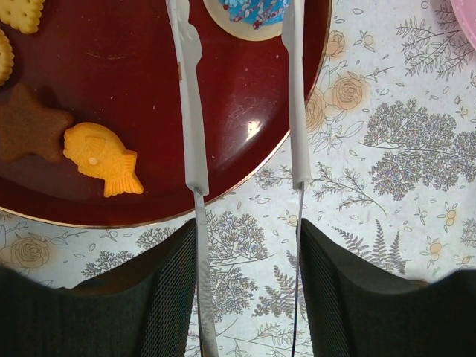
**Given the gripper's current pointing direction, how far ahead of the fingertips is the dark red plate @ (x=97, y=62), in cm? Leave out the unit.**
12.2

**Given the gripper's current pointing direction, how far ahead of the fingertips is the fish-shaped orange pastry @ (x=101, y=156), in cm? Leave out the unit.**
7.1

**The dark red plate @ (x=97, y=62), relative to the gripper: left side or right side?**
left

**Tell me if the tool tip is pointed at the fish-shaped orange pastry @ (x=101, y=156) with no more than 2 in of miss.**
nope

